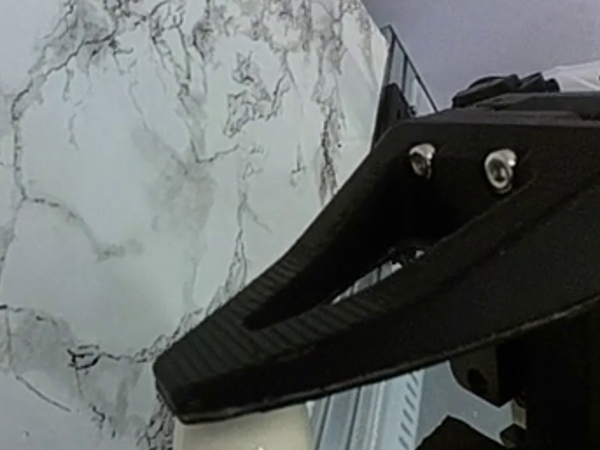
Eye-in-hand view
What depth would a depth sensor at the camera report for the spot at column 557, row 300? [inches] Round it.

About 3 inches from the camera.

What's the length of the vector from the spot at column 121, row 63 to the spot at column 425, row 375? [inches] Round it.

Around 13 inches.

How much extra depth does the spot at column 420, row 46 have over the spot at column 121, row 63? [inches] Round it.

Roughly 16 inches.

